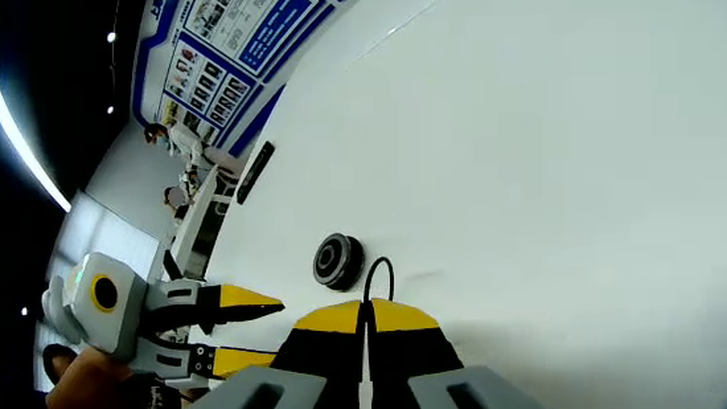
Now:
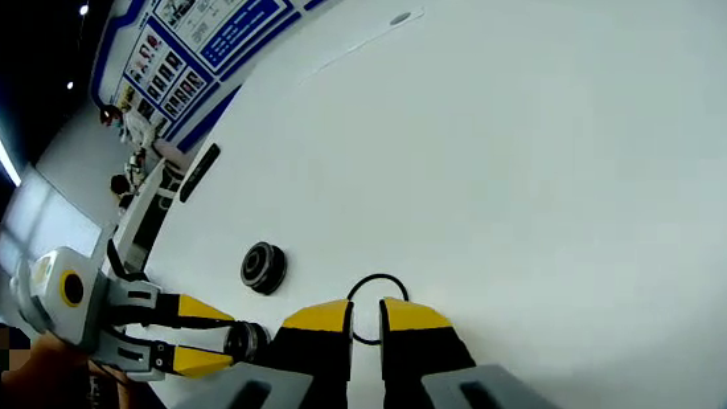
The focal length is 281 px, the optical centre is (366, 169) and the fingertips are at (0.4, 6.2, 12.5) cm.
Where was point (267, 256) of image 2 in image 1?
[343, 249]
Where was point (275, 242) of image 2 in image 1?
[350, 233]
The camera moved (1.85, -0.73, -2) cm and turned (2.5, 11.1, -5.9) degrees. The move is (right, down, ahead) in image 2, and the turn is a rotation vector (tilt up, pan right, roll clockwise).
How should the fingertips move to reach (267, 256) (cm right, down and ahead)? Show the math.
Match in image 1: (343, 249)
Lens distortion: too large to triangulate
Depth ~ 20.5 cm
Right of the camera ~ -7.8 cm
Down from the camera ~ 6.9 cm
Offset = (right, down, depth) - fingertips = (-7.8, 6.9, 20.5) - (0.4, 6.2, 12.5) = (-8.2, 0.7, 8.0) cm
Between the fingers? no
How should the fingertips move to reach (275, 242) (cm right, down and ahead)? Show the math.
Match in image 1: (350, 233)
Lens distortion: too large to triangulate
Depth ~ 24.1 cm
Right of the camera ~ -8.3 cm
Down from the camera ~ 6.7 cm
Offset = (right, down, depth) - fingertips = (-8.3, 6.7, 24.1) - (0.4, 6.2, 12.5) = (-8.7, 0.5, 11.6) cm
Between the fingers? no
